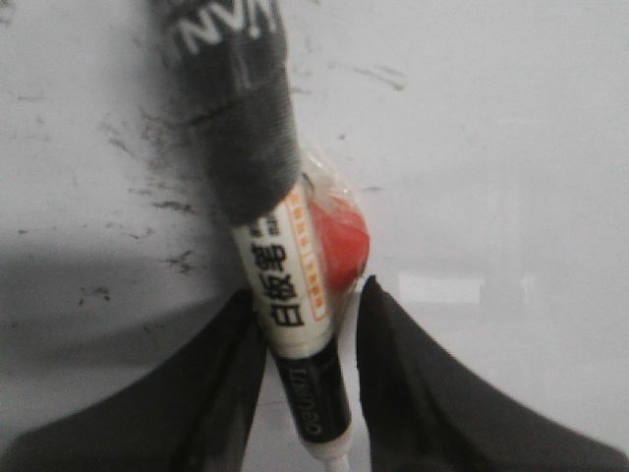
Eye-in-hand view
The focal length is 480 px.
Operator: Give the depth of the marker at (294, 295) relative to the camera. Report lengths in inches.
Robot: 4.1
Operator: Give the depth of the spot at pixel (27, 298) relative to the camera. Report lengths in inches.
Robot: 5.0
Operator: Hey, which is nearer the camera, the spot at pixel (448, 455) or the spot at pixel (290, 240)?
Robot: spot at pixel (448, 455)
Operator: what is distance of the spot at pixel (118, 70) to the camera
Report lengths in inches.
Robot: 4.0
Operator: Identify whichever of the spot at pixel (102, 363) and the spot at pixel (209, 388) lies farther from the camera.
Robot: spot at pixel (102, 363)
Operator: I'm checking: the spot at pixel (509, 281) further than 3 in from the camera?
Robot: yes
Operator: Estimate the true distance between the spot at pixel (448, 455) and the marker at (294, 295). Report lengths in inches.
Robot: 1.8
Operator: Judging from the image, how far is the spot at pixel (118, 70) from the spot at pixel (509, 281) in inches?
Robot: 4.4
